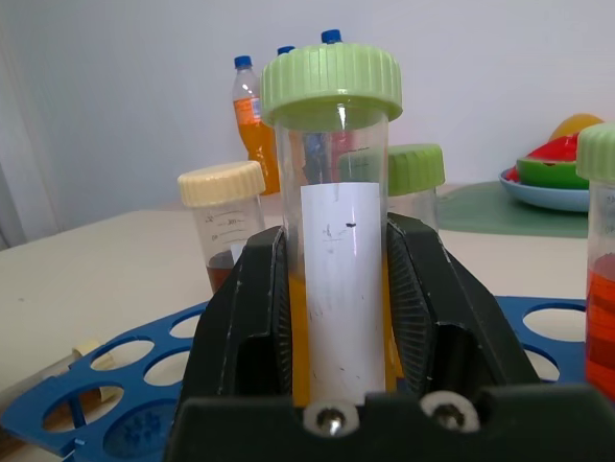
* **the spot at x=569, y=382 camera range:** 12.9 centimeters.
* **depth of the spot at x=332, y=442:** 5.2 centimeters.
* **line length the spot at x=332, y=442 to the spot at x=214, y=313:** 2.9 centimeters.
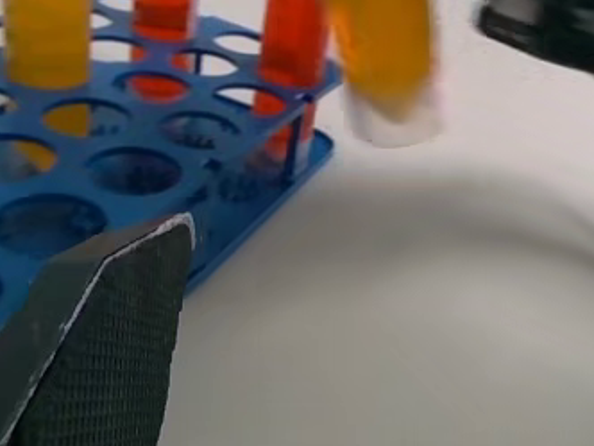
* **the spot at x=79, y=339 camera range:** 7.0 centimeters.
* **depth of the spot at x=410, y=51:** 18.2 centimeters.
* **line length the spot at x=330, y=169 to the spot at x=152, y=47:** 9.5 centimeters.
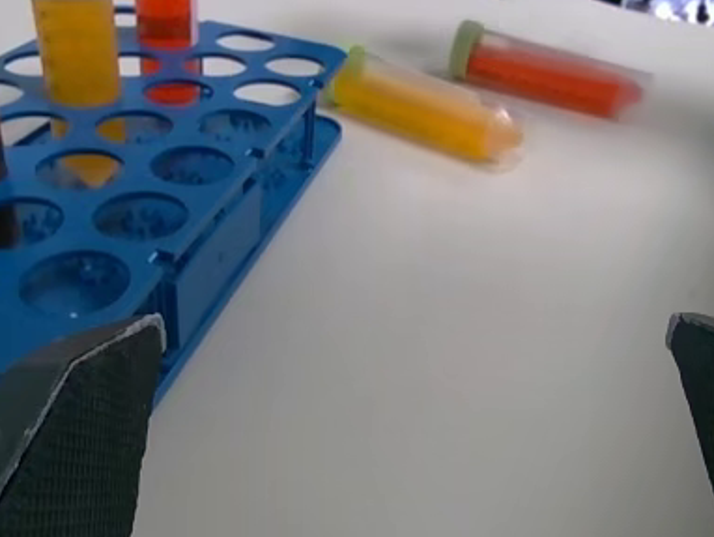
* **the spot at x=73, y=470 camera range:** 7.2 centimeters.
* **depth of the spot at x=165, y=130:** 27.9 centimeters.
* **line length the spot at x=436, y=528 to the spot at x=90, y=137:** 17.5 centimeters.
